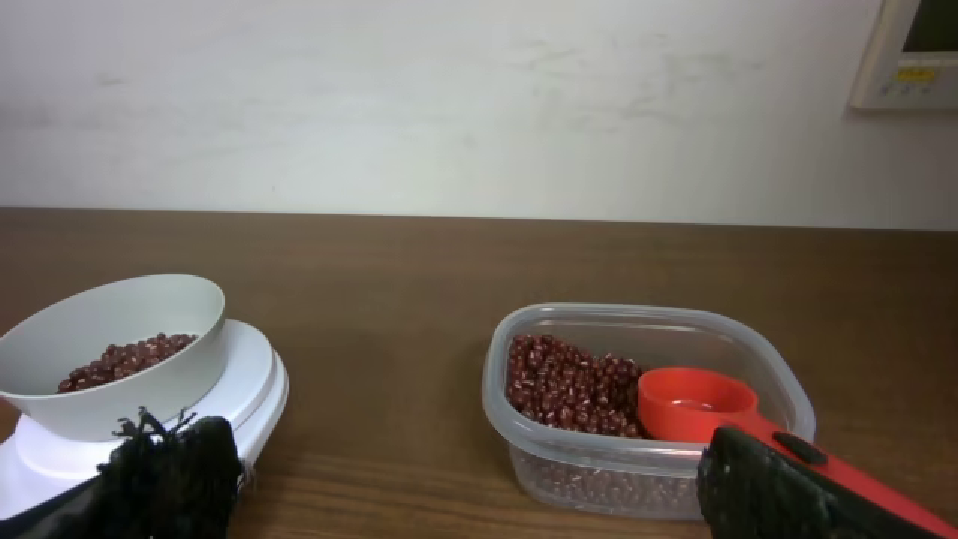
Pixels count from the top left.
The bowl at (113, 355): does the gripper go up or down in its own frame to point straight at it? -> Down.
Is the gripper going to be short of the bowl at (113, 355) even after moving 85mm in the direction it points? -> Yes.
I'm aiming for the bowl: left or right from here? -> Left.
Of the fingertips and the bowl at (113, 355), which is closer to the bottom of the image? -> The fingertips.
